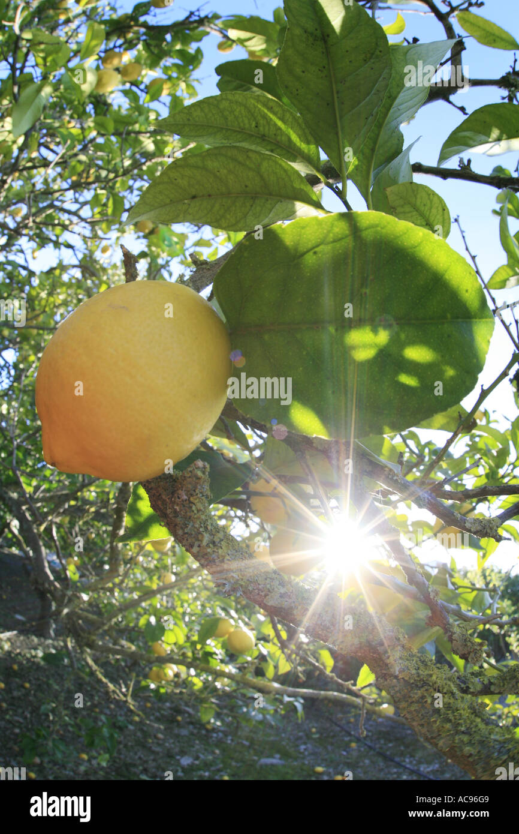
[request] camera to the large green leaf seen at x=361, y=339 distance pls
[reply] 23.9 centimetres
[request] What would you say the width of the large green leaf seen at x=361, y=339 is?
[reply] 7.8 centimetres
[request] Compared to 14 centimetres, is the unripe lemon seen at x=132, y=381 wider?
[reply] nope
